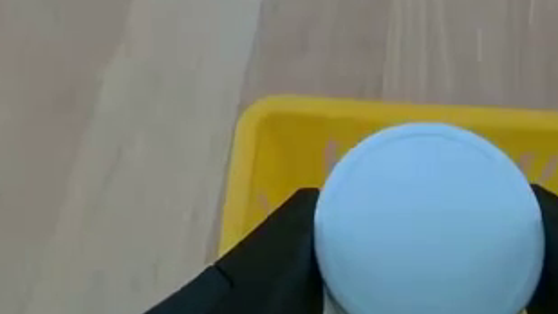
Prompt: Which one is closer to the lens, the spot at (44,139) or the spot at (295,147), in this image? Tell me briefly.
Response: Should be the spot at (295,147).

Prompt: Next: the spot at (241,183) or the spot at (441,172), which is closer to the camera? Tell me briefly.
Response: Should be the spot at (441,172).

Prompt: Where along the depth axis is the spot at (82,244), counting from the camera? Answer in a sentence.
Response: It's roughly 18.5 centimeters from the lens.

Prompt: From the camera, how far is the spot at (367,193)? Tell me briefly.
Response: Estimated at 8.8 centimeters.

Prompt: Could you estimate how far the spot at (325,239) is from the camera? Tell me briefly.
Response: Approximately 8.7 centimeters.

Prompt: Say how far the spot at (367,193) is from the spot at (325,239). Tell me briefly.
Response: Somewhere around 0.9 centimeters.

